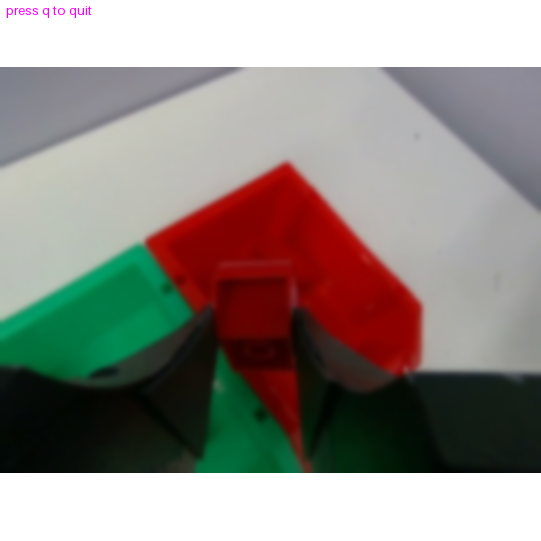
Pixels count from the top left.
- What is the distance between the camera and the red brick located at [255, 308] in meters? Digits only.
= 0.134
